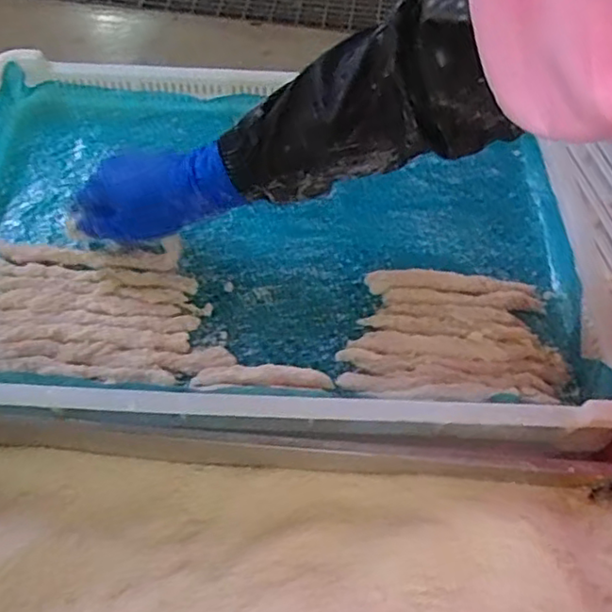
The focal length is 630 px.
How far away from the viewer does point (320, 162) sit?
0.466m

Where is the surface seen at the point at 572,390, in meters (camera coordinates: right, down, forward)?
(0.215, 0.068, 0.522)

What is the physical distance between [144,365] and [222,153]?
7.08 inches

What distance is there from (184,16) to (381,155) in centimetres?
206.8

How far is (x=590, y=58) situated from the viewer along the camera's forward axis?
0.273 metres

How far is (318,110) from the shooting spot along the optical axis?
0.454 meters

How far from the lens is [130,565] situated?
49.3cm

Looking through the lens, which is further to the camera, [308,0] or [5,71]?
[308,0]

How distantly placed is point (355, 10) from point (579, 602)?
7.473 ft

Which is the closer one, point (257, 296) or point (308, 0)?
point (257, 296)

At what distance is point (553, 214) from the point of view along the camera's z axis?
62.3 cm

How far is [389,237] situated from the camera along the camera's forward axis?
1.976 ft

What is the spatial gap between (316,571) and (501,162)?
0.430 metres

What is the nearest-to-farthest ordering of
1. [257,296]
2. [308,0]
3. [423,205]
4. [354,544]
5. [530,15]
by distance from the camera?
[530,15]
[354,544]
[257,296]
[423,205]
[308,0]

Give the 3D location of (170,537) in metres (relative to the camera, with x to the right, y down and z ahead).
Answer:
(-0.108, 0.184, 0.505)

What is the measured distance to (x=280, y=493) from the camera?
20.18 inches

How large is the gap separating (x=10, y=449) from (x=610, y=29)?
50.1cm

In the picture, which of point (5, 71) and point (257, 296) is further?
point (5, 71)

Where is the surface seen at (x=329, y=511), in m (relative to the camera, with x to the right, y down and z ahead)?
(0.018, 0.163, 0.509)

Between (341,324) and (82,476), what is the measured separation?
0.811 feet

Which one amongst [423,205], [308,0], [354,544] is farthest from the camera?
[308,0]

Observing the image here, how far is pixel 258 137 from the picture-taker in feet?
1.566

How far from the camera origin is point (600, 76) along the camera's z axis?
0.272 metres
